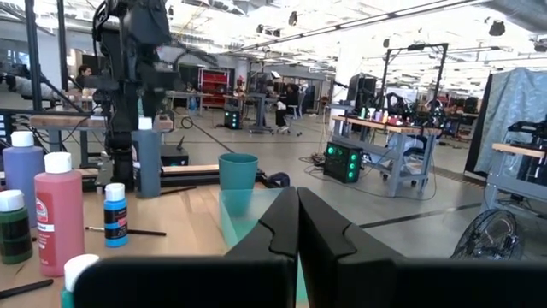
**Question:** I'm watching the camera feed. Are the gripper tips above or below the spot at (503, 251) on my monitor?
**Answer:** above

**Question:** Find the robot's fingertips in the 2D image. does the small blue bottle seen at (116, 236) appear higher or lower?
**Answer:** lower

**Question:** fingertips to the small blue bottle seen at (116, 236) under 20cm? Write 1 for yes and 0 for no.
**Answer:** 0

